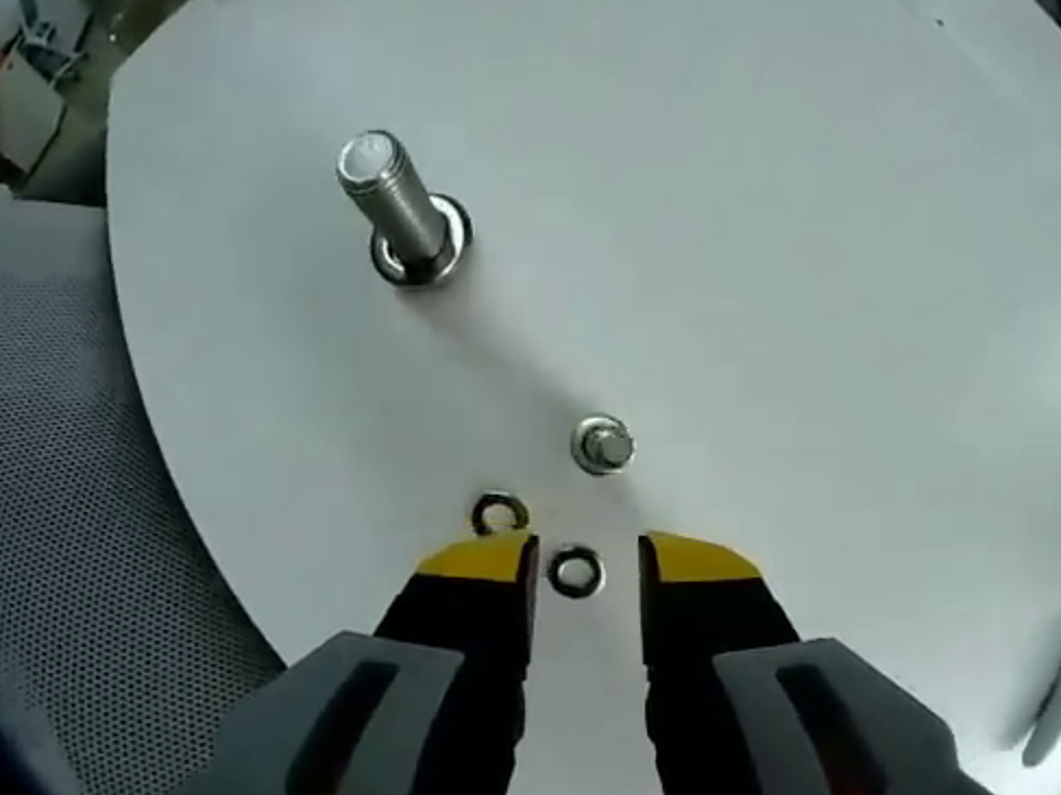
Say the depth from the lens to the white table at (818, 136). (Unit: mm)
about 184 mm
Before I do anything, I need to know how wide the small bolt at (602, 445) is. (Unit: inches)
about 0.8 in
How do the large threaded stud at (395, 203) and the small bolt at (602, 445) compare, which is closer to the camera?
the large threaded stud
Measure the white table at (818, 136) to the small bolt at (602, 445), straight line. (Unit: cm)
about 17.5 cm
